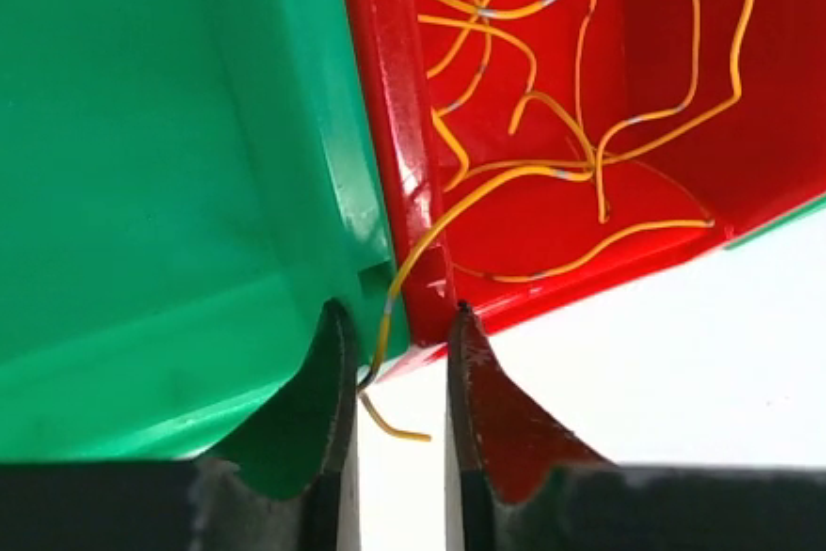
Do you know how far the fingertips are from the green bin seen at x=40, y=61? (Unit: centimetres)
10.5 centimetres
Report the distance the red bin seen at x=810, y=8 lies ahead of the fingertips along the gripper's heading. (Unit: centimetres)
6.3 centimetres
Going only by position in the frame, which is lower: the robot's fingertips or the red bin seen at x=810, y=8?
the robot's fingertips
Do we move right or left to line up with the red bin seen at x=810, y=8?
right
